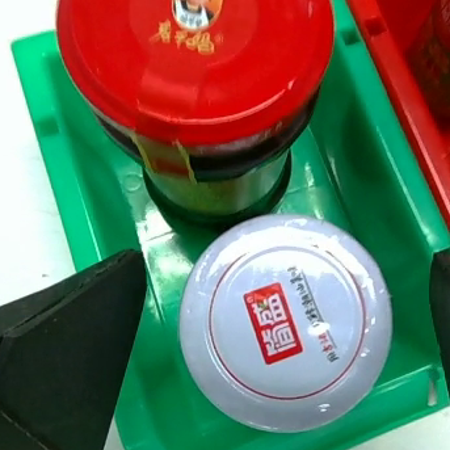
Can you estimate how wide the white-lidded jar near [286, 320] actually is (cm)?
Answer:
The white-lidded jar near [286, 320]: about 6.1 centimeters.
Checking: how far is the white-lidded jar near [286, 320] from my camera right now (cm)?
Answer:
Around 14.6 centimeters.
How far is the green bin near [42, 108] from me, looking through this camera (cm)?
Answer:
I'd estimate 17.0 centimeters.
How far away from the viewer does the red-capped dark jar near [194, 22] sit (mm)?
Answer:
Depth: 120 millimeters.
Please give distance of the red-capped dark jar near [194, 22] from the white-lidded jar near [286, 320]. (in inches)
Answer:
It's about 3.2 inches.
